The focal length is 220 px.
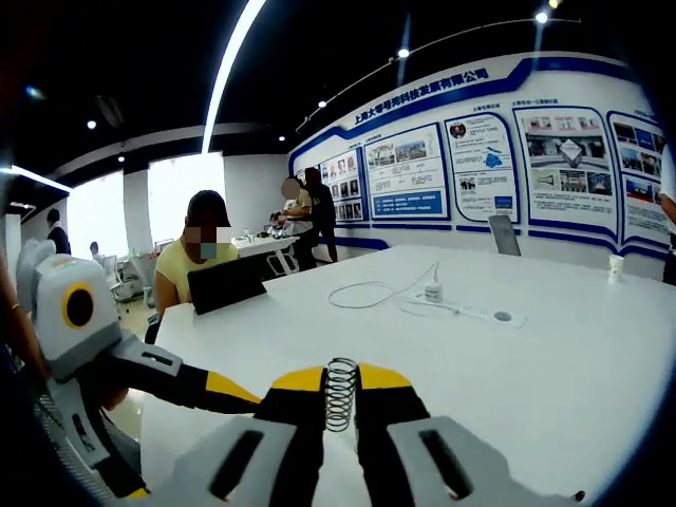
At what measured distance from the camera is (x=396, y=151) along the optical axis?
93.91 inches

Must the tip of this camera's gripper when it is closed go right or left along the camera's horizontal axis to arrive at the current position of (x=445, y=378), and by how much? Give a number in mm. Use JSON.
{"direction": "right", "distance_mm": 129}

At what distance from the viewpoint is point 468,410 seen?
0.567 feet

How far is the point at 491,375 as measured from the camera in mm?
212

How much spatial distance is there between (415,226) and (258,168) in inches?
141.59

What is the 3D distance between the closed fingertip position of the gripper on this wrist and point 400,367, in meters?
0.19

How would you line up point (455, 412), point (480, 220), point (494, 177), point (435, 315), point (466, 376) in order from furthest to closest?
point (480, 220) > point (494, 177) > point (435, 315) > point (466, 376) > point (455, 412)

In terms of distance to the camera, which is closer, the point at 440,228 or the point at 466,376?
the point at 466,376

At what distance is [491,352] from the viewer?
0.26m

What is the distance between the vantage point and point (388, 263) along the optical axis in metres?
0.84

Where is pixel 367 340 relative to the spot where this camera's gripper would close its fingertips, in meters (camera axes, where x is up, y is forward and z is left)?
(-0.070, 0.228, -0.038)

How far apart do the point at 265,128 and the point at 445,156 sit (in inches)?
141.42

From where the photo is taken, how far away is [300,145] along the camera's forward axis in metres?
4.06

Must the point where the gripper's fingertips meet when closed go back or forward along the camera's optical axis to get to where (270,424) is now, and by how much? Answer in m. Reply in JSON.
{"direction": "back", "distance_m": 0.073}

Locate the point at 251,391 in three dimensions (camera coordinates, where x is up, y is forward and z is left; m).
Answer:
(-0.173, 0.242, 0.120)

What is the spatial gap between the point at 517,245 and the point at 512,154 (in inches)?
37.36

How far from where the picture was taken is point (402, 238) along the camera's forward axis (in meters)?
2.67

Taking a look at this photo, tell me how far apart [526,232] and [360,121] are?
2511 millimetres

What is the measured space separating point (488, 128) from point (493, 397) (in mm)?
2218

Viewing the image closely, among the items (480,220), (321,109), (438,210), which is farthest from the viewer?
(321,109)

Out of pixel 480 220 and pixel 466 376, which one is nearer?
pixel 466 376

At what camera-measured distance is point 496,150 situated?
57.47 inches

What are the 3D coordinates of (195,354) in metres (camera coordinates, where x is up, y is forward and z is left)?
(-0.171, 0.318, 0.269)

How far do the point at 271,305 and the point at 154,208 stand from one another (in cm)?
437.0

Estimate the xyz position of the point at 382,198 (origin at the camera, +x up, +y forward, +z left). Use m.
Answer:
(0.821, 2.759, -0.529)

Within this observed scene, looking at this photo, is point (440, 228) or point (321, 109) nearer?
point (440, 228)

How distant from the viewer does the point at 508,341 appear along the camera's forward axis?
0.873 feet
